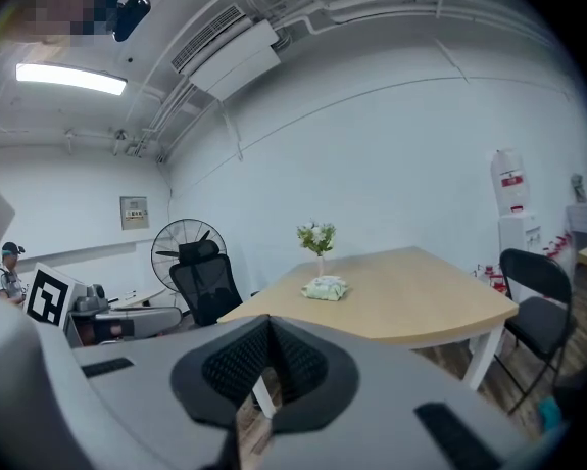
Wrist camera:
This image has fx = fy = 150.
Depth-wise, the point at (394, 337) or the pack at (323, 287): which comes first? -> The point at (394, 337).
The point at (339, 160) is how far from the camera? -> 1.25 meters.
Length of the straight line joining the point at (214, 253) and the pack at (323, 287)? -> 0.99 meters.
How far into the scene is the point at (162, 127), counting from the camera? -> 1.55 meters.
